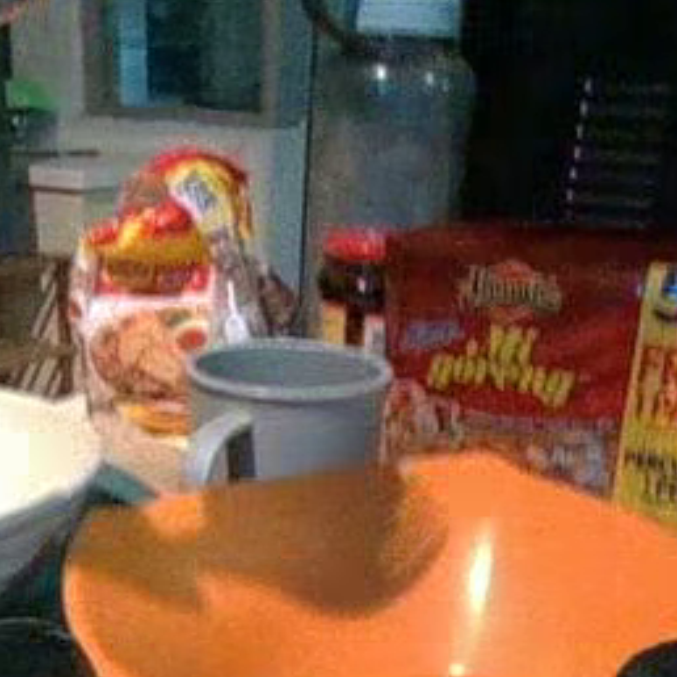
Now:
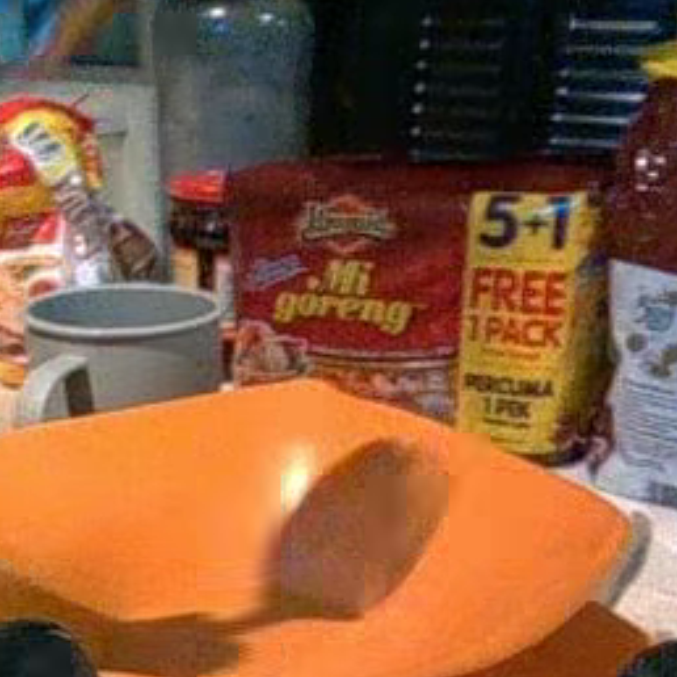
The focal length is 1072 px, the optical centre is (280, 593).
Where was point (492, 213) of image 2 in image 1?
[668, 289]
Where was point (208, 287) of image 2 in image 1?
[355, 343]
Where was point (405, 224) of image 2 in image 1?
[574, 294]
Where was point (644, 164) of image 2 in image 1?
out of view
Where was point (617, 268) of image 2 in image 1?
out of view
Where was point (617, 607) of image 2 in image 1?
out of view
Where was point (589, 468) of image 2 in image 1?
out of view
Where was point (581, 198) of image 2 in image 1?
out of view
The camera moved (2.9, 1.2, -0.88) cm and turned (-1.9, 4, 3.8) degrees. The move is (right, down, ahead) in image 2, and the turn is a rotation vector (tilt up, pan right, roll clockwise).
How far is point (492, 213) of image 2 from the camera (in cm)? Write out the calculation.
Match in image 1: (668, 289)
Lens distortion: small
Corrected for the turn = (668, 289) rotated by (1.9, -4, -3.8) degrees = (567, 235)
Shift in x = 567 - 492 = 75 px
Pixels from centre = 567 - 280 = 287 px
Depth = (focal length * move right - pixels from centre * move ahead) / shift = (1072 * 2.9 - 287 * (-0.88)) / 75 = (3108.8 - (-252.56)) / 75 = 3361.36 / 75 = 44.8 cm
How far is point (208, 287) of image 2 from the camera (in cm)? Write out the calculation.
Match in image 1: (355, 343)
Lens distortion: small
Corrected for the turn = (355, 343) rotated by (1.9, -4, -3.8) degrees = (262, 304)
Shift in x = 262 - 208 = 54 px
Pixels from centre = 262 - 280 = -18 px
Depth = (focal length * move right - pixels from centre * move ahead) / shift = (1072 * 2.9 - (-18) * (-0.88)) / 54 = (3108.8 - 15.84) / 54 = 3092.96 / 54 = 57.3 cm
